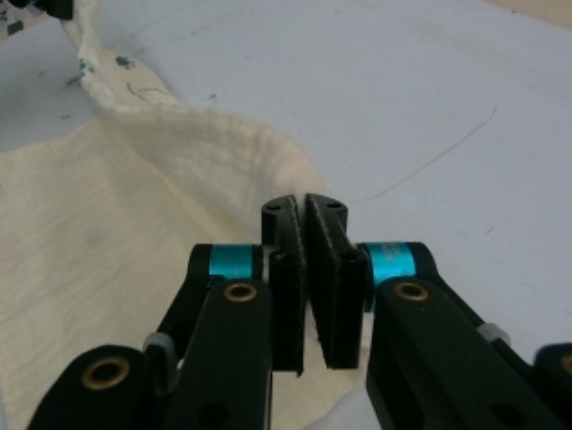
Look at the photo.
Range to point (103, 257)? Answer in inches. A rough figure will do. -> 9 inches
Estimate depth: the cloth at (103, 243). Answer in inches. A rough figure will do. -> 10 inches
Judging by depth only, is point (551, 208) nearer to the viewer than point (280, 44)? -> Yes
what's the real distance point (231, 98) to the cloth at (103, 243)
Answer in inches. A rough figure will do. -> 6 inches
